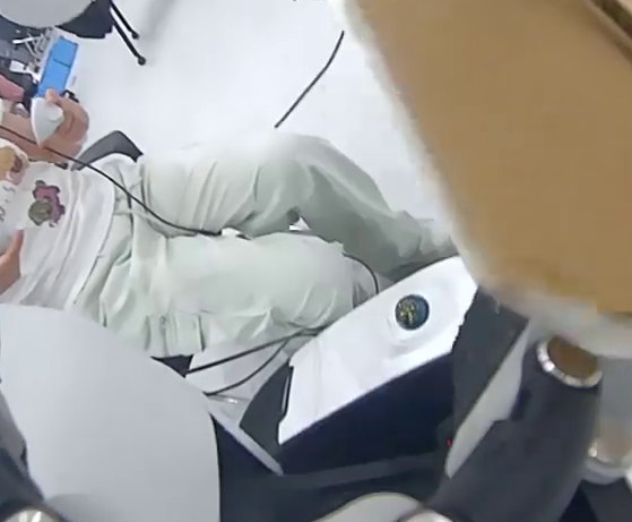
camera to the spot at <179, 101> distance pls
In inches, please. The camera is 98.1 in from the spot at <179, 101>.
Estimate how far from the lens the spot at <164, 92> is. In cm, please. It's about 266.5 cm away.
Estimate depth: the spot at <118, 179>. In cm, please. Looks like 96.4 cm.
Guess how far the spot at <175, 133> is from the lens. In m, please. About 2.408 m from the camera.
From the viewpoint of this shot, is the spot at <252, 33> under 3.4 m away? Yep.
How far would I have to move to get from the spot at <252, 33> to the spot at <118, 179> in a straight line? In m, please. Somewhere around 1.370 m.
